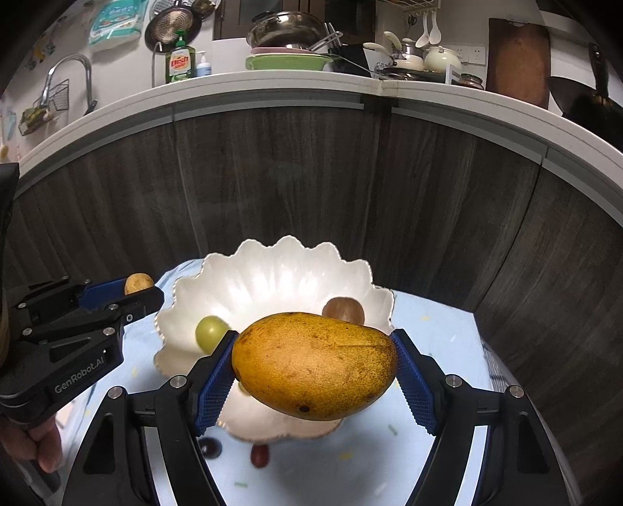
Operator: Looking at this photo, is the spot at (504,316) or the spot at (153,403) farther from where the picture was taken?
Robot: the spot at (504,316)
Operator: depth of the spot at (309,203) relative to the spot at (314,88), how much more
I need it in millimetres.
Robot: approximately 183 mm
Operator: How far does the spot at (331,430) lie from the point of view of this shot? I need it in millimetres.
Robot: approximately 163 mm
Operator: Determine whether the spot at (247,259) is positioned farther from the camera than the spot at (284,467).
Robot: yes
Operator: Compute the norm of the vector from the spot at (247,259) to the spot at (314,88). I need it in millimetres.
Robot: approximately 348 mm
